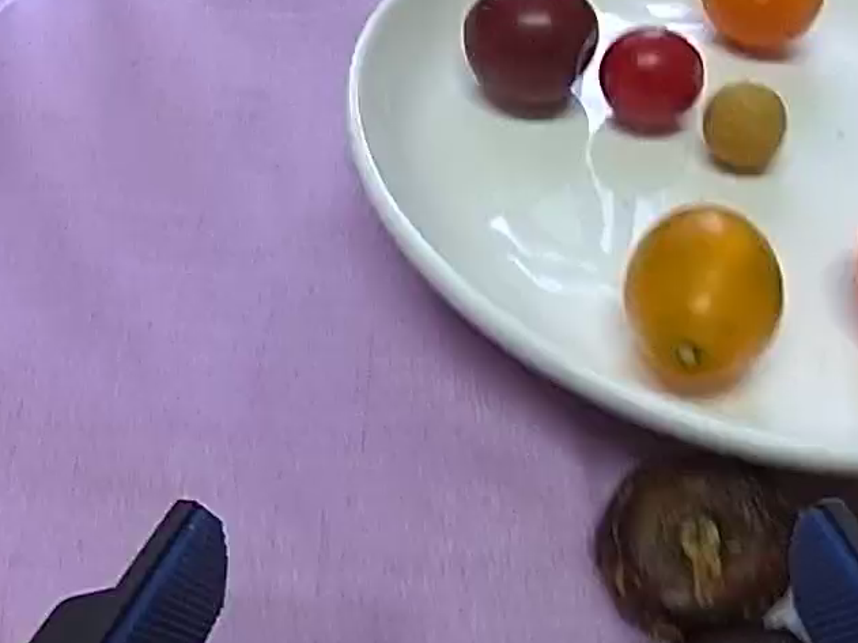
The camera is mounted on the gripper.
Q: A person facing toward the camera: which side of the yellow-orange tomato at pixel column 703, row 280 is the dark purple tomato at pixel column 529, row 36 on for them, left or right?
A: Right
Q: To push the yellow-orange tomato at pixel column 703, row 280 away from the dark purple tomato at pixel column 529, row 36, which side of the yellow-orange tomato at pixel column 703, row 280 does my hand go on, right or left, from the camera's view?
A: Left
